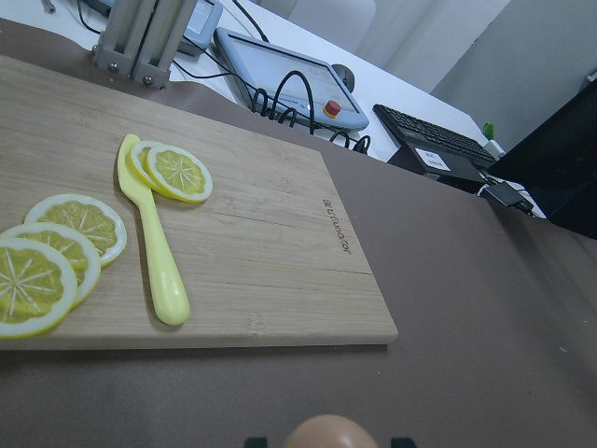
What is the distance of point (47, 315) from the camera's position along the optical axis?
8.80 inches

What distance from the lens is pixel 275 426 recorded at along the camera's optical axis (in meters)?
0.279

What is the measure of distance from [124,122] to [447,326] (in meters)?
0.369

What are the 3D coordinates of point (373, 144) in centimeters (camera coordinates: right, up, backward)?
(15.8, 17.4, -91.7)

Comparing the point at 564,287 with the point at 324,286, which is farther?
the point at 564,287

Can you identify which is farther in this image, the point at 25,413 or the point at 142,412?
the point at 142,412

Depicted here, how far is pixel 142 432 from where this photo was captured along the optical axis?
23.5 cm

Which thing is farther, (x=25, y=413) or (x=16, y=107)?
(x=16, y=107)

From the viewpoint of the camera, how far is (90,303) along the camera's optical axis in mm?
247

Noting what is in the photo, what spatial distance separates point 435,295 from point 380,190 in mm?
160

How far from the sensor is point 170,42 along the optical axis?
41.1 cm

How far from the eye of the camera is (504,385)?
0.442 metres

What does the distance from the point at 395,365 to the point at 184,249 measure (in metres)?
0.207

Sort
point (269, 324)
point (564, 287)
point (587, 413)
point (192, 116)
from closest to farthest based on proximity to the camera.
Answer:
point (269, 324) < point (192, 116) < point (587, 413) < point (564, 287)

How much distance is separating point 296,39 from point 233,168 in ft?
2.599

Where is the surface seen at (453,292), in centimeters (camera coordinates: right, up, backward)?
(18.1, -7.7, -50.7)

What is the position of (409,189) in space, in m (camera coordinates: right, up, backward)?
(0.161, 0.054, -0.629)

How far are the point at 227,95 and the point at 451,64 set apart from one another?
180.7cm

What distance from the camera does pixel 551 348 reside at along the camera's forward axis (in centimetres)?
54.8

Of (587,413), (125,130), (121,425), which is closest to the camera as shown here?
(121,425)

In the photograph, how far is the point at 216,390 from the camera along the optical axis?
27.3 centimetres

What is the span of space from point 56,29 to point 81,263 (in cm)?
42.5

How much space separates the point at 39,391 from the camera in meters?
0.221
